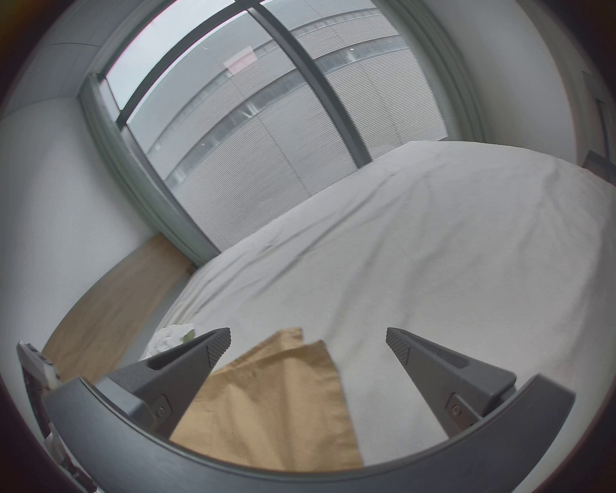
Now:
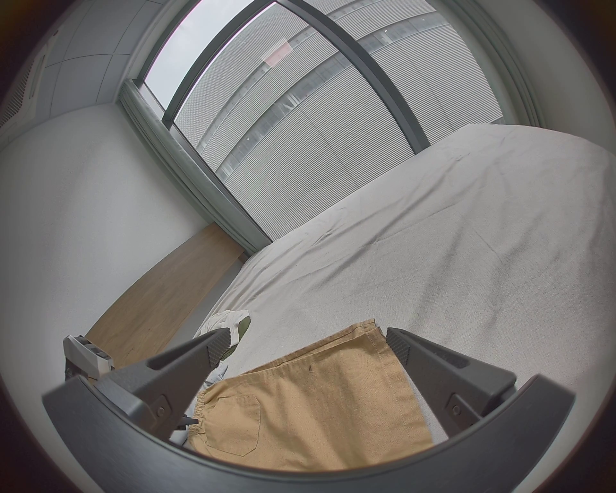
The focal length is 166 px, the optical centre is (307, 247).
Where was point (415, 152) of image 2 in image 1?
[358, 167]
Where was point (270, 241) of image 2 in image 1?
[218, 252]
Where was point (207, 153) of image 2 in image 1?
[160, 156]
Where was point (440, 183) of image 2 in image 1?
[372, 197]
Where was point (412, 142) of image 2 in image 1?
[356, 158]
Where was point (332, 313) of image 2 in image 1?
[264, 321]
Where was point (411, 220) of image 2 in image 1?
[341, 231]
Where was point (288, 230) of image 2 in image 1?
[236, 241]
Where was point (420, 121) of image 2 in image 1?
[365, 138]
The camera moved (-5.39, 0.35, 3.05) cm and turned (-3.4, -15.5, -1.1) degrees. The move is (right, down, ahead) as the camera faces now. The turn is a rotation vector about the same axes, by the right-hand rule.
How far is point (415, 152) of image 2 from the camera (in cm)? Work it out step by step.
Match in image 1: (358, 167)
Lens distortion: too large to triangulate
Depth ~ 86.8 cm
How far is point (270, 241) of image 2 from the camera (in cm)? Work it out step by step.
Match in image 1: (218, 252)
Lens distortion: too large to triangulate
Depth ~ 146.4 cm
